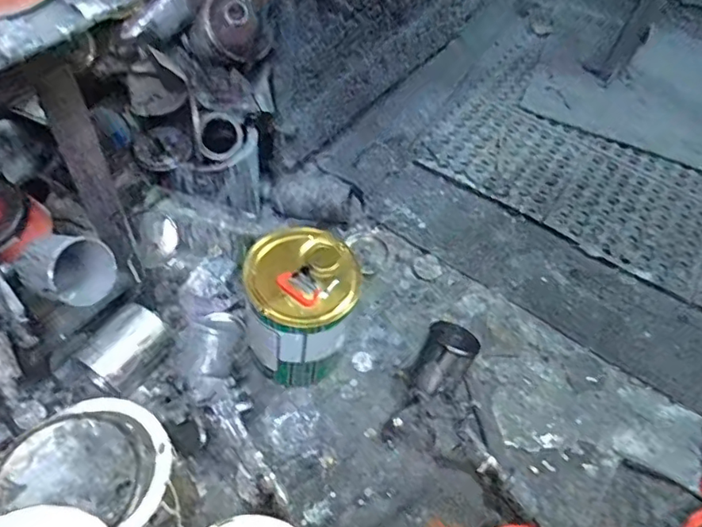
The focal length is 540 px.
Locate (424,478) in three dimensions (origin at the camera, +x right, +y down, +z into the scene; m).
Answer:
(0.105, 0.308, 0.779)

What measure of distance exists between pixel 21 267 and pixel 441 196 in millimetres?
767

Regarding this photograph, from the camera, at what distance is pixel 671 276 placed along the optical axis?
103.2 centimetres

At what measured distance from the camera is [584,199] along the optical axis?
1121 millimetres

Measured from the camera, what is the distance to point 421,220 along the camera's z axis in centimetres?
107.6

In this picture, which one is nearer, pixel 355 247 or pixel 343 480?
pixel 343 480

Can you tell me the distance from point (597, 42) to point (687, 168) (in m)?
0.411

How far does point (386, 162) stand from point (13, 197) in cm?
68.9

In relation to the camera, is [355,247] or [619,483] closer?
[619,483]

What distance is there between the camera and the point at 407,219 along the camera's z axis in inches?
42.40

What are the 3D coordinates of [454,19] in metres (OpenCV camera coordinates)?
(0.247, -0.580, 1.296)

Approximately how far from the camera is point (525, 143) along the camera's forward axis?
1.220m

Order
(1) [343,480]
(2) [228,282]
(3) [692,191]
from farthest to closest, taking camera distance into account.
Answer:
(3) [692,191] > (2) [228,282] > (1) [343,480]

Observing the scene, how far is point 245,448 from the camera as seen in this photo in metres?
0.743

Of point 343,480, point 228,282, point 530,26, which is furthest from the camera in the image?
point 530,26

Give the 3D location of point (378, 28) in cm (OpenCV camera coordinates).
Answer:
(5.2, -44.5, 102.9)

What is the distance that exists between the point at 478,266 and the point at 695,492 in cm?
47.7

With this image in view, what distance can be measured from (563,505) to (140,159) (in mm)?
818

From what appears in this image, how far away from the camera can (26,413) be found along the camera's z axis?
60.6 cm

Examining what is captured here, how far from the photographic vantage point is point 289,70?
905 mm

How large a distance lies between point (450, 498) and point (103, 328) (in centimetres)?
55.5

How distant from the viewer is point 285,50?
2.868ft

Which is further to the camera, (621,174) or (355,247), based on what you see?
(621,174)
